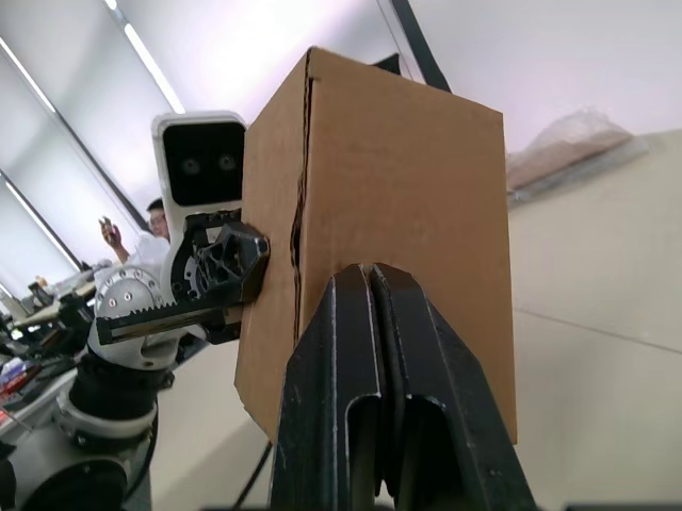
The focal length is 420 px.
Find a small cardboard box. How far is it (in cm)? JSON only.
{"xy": [373, 165], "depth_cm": 10.8}
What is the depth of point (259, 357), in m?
0.13
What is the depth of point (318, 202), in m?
0.10
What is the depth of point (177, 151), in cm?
19.1
